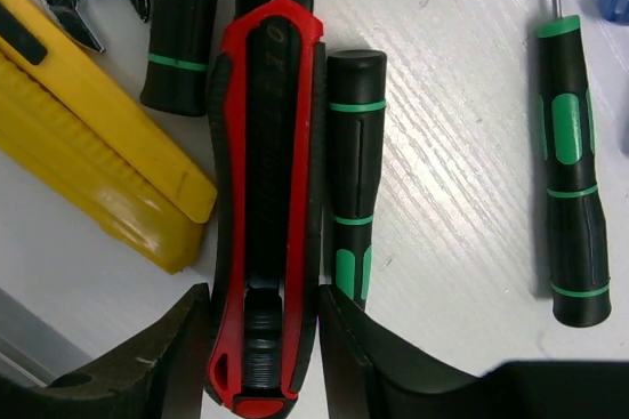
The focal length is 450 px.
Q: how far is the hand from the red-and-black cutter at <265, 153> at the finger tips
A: I'd put it at 49 mm.
